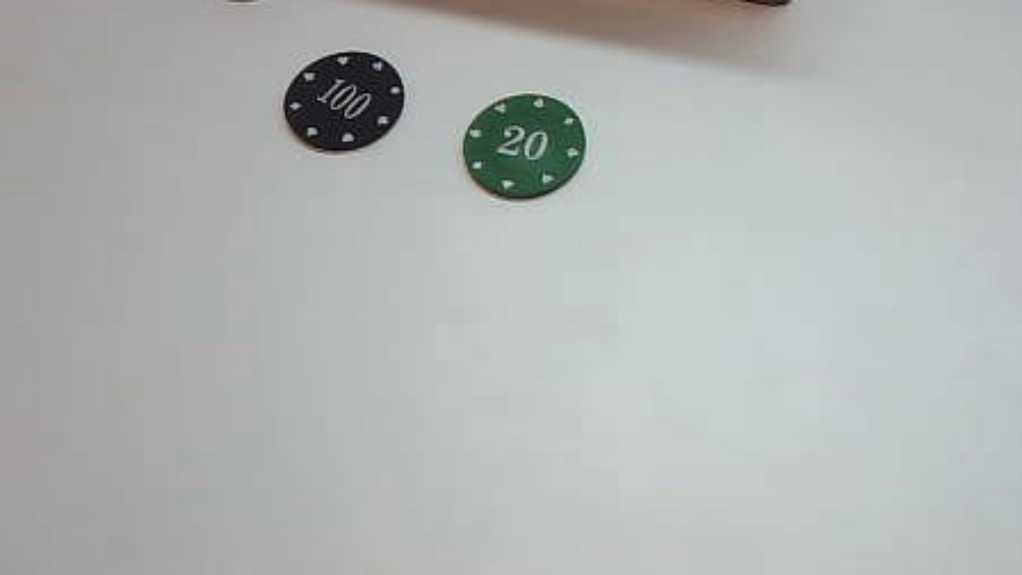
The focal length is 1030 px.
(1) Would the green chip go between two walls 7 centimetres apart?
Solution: Yes
